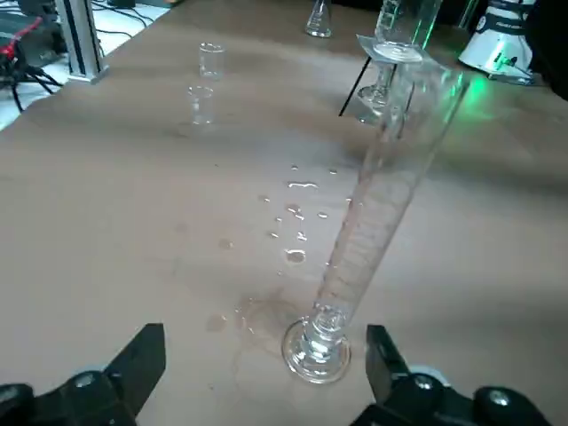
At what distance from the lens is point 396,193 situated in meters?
0.175

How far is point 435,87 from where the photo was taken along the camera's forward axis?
0.140m

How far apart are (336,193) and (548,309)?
0.905 ft

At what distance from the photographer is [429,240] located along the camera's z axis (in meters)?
0.431

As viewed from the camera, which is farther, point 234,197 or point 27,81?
point 27,81

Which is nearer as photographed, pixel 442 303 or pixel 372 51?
pixel 442 303

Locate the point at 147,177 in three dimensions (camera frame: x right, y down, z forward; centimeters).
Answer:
(-17.6, -5.2, 43.9)

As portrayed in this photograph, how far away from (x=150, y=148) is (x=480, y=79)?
0.971m

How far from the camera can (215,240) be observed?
0.376 m

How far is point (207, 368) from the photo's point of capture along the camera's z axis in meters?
0.274

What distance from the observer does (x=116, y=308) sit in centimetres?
30.0

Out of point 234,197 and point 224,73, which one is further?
point 224,73

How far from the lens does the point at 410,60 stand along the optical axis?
0.557 m

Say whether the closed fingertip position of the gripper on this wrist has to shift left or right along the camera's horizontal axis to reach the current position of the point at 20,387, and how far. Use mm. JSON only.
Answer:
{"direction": "left", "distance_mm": 65}

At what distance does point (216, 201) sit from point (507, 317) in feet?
1.142

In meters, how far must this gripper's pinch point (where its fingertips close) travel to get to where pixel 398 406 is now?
0.081

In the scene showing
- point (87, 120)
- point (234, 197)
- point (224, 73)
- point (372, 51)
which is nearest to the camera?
point (234, 197)

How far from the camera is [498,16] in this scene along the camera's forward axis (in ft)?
3.230

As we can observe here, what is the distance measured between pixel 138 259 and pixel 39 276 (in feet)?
0.279

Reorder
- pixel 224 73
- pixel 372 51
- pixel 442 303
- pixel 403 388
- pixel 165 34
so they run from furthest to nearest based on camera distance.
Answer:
pixel 165 34 → pixel 224 73 → pixel 372 51 → pixel 442 303 → pixel 403 388

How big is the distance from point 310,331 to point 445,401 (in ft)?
0.640

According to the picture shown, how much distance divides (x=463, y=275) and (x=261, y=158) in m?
0.309

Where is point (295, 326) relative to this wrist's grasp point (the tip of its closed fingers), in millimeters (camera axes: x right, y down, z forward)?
(18, 48, 158)

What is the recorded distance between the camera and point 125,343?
27.8cm

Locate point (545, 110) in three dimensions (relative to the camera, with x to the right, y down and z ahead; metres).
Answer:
(0.666, -0.276, 0.875)

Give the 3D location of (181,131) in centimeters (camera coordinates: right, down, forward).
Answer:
(-16.2, -13.4, 53.5)

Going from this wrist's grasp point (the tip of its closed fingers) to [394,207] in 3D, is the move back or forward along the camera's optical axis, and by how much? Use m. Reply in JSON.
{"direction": "forward", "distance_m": 0.025}
